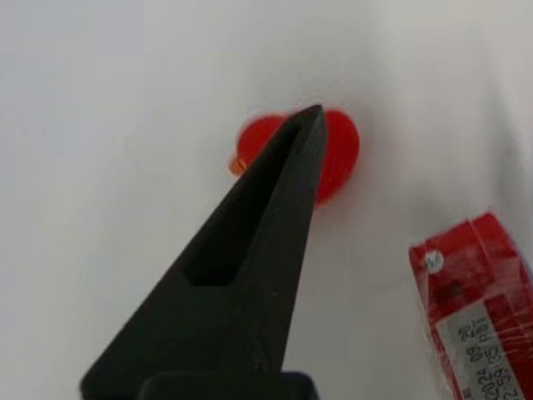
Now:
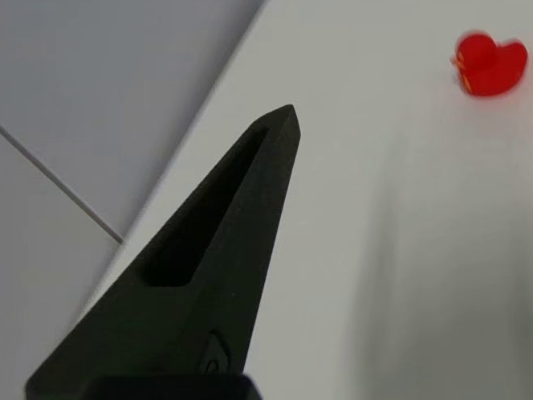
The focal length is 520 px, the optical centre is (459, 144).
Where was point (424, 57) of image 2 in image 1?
[195, 102]
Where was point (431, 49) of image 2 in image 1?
[207, 84]
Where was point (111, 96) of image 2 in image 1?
out of view
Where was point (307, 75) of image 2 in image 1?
out of view
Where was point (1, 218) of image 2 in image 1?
out of view
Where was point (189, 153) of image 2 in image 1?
out of view
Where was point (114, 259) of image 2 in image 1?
out of view
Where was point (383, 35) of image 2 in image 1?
[125, 46]
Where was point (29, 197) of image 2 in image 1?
out of view
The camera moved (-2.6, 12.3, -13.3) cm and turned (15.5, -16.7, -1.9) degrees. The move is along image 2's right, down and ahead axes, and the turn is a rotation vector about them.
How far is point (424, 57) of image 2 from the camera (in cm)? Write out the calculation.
In image 1: (195, 102)
Lens distortion: small
Corrected for the turn = (195, 102) rotated by (-15.5, 16.7, 1.9) degrees = (363, 236)
Disparity in y = 236 - 57 = 179 px
Pixels from centre = 236 - 144 = 92 px
Depth = (focal length × move down - pixels from centre × move ahead) / disparity = (520 × 12.3 - 92 × (-13.3)) / 179 = (6396 - (-1223.6)) / 179 = 7619.6 / 179 = 42.6 cm
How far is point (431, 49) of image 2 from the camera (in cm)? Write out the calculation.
In image 1: (207, 84)
Lens distortion: small
Corrected for the turn = (207, 84) rotated by (-15.5, 16.7, 1.9) degrees = (375, 220)
Disparity in y = 220 - 49 = 171 px
Pixels from centre = 220 - 144 = 76 px
Depth = (focal length × move down - pixels from centre × move ahead) / disparity = (520 × 12.3 - 76 × (-13.3)) / 171 = (6396 - (-1010.8)) / 171 = 7406.8 / 171 = 43.3 cm
